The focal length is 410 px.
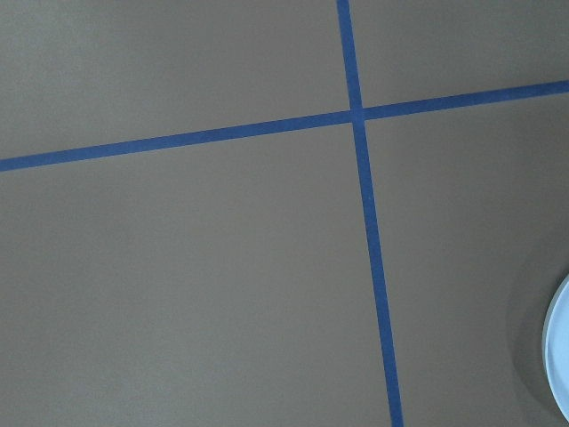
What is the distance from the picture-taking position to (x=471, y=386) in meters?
0.341

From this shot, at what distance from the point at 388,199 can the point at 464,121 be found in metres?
0.088

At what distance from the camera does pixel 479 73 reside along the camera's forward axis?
0.334 metres

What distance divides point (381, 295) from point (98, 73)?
0.988 feet

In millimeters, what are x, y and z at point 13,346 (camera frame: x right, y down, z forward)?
(-234, 114, 356)

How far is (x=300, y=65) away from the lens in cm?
34.0

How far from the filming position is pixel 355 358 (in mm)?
344

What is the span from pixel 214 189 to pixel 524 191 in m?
0.254

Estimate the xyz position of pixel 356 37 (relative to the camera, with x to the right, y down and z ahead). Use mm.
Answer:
(59, -145, 338)

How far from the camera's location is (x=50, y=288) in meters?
0.353

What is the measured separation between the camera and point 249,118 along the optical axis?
0.342 metres

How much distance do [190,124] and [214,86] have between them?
0.037 metres

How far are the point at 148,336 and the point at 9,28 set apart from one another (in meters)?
0.287

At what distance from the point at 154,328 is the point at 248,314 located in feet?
0.267

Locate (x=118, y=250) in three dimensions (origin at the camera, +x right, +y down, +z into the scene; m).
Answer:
(-0.140, 0.030, 0.349)

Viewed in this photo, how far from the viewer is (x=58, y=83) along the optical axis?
34.8cm

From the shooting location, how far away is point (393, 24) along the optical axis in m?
0.336

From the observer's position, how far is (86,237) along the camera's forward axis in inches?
13.79
